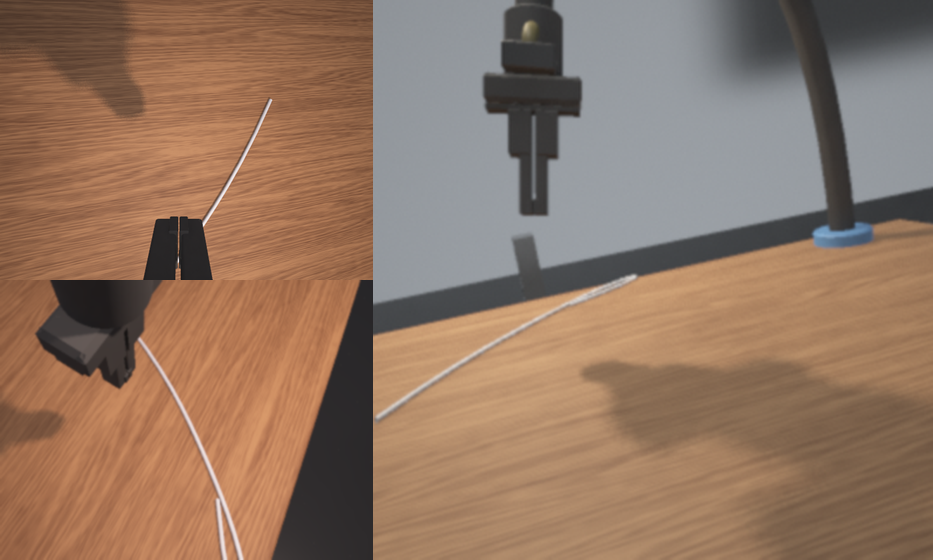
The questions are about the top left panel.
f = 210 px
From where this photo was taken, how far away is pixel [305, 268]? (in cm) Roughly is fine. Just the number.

33

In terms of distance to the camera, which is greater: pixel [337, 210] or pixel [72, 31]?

pixel [337, 210]

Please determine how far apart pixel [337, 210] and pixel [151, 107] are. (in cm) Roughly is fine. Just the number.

34

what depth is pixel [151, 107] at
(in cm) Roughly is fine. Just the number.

28

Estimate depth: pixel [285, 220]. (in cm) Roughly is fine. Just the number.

32

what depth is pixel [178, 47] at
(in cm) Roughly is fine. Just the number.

29

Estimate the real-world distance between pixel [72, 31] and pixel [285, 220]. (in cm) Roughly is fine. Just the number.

40

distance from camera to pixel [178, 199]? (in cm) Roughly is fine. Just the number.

29

